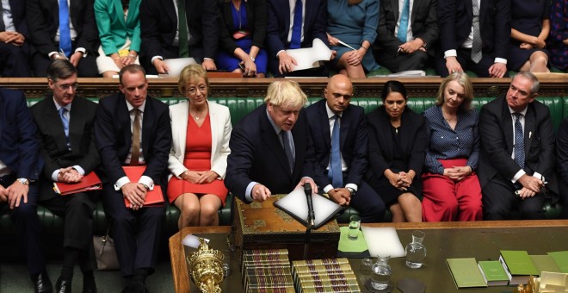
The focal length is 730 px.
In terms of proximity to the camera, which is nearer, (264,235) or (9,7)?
(264,235)

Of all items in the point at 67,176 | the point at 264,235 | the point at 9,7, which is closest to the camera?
the point at 264,235

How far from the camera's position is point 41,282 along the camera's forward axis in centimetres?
407

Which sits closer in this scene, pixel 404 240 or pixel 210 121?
pixel 404 240

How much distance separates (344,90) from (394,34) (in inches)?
66.6

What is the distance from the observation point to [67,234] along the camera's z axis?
4.03 meters

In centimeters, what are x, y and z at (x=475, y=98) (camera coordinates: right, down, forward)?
(133, -33, 509)

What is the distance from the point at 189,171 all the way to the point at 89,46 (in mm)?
1517

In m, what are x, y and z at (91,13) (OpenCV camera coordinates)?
(-1.43, -0.99, 5.41)

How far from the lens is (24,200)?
13.3ft

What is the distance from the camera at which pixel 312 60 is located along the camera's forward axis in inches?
215

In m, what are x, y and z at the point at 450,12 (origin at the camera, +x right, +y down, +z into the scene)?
(1.33, -1.07, 5.82)

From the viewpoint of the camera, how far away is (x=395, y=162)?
469 cm

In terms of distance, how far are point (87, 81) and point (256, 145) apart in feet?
4.45

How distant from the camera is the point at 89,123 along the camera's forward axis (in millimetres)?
4355

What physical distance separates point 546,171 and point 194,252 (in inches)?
102

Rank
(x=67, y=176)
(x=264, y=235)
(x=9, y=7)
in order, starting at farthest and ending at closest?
(x=9, y=7), (x=67, y=176), (x=264, y=235)

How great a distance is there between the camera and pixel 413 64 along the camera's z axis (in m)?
5.70

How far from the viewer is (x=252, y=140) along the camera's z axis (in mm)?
3998

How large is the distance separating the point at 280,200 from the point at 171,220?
1.05 m

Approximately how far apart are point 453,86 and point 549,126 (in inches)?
29.1

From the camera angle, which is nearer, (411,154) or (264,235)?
(264,235)

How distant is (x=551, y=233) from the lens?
383 cm
